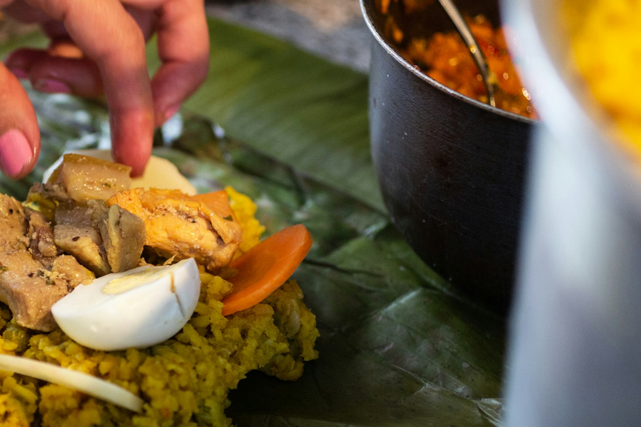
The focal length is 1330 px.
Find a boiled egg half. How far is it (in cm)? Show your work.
Location: (130, 306)
Edges: (59, 327), (198, 288)
Span in pixels = √((198 − 59)² + (327 − 288)²) = 144 px
Real span ≈ 5.2 cm
Depth = focal length × real span / span in pixels = 1330 × 5.2 / 144 = 48.0 cm
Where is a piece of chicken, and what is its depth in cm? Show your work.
Location: (183, 226)
Edges: (113, 195), (236, 252)
Span in pixels = √((236 − 113)² + (252 − 195)²) = 136 px
Real span ≈ 5.3 cm
Depth = focal length × real span / span in pixels = 1330 × 5.3 / 136 = 51.8 cm
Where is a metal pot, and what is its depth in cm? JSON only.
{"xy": [443, 125], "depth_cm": 47.2}
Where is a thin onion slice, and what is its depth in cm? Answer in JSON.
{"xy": [55, 375], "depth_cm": 46.9}
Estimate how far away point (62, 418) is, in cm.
47.2
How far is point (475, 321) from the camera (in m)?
0.542
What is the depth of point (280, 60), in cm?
71.3
